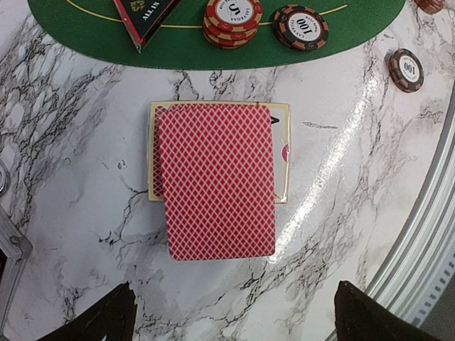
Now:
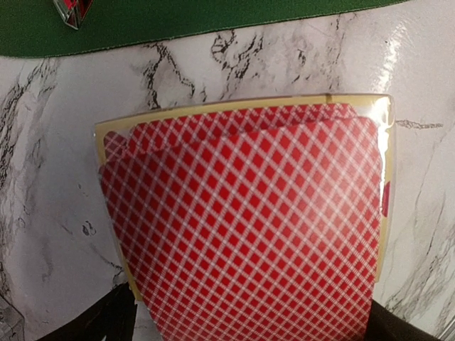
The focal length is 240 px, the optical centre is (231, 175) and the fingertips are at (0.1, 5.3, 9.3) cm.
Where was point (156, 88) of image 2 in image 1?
[179, 93]
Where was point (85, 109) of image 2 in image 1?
[137, 96]
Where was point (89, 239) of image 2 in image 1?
[120, 171]
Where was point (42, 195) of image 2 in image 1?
[93, 143]
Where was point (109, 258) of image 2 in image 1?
[130, 184]
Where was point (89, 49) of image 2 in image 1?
[145, 65]
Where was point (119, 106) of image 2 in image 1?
[158, 98]
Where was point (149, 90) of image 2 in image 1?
[176, 93]
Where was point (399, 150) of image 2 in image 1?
[304, 138]
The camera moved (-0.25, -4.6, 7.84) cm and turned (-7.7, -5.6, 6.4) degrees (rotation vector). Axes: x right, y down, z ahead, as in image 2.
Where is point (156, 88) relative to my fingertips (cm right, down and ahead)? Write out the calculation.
Same point in image 1: (179, 93)
Lens distortion: noticeable, but triangulation still works here
Corrected for the turn = (179, 93) rotated by (7.7, 5.6, -6.4) degrees = (190, 62)
Shift in x = 190 - 156 = 34 px
Pixels from centre = 190 - 231 = -41 px
Depth = (focal length * move right - pixels from centre * move ahead) / shift = (240 * (-0.25) - (-41) * 7.84) / 34 = (-60 - (-321.44)) / 34 = 261.44 / 34 = 7.7 cm
Right of the camera: about -2.6 cm
Down from the camera: about -3.0 cm
From the fingertips = (right, down, depth) - fingertips = (-2.6, -3.0, 7.7) - (0.1, 5.3, 9.3) = (-2.7, -8.3, -1.6) cm
Would the fingertips close on that exact spot? no
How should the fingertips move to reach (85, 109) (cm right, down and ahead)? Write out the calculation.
Same point in image 1: (137, 96)
Lens distortion: too large to triangulate
Depth: about 8.2 cm
Right of the camera: about -5.9 cm
Down from the camera: about -2.7 cm
From the fingertips = (right, down, depth) - fingertips = (-5.9, -2.7, 8.2) - (0.1, 5.3, 9.3) = (-6.0, -8.0, -1.1) cm
Would the fingertips close on that exact spot? no
